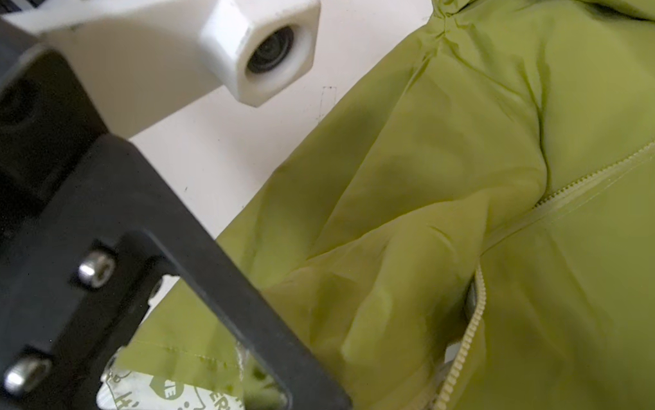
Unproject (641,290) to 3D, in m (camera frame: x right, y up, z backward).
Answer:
(0.194, -0.049, -0.242)

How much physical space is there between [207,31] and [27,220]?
64 millimetres

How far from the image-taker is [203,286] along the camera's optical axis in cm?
9.7

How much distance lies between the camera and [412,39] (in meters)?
0.37

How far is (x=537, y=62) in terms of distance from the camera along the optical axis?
12.52 inches

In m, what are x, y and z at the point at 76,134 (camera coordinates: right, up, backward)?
(-0.048, 0.012, -0.092)

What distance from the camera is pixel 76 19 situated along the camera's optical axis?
0.10 meters

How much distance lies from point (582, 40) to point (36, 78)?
328 millimetres

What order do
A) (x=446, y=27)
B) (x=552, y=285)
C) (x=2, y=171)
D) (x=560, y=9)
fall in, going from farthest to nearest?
(x=446, y=27), (x=560, y=9), (x=552, y=285), (x=2, y=171)

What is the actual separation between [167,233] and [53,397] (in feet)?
0.12

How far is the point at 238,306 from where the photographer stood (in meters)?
0.10

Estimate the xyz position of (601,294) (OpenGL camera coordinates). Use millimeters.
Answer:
(176, -53, -254)

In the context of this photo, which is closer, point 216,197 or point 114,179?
point 114,179

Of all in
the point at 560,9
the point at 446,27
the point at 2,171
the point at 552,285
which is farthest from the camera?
the point at 446,27

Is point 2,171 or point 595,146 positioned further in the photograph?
point 595,146

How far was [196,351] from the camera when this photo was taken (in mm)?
296

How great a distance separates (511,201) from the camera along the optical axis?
0.901ft

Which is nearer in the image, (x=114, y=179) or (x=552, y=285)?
(x=114, y=179)

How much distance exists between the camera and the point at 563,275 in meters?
0.27

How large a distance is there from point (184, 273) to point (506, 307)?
0.23m

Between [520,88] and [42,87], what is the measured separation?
1.049ft

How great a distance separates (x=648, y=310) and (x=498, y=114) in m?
0.16

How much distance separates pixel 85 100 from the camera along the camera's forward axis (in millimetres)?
90
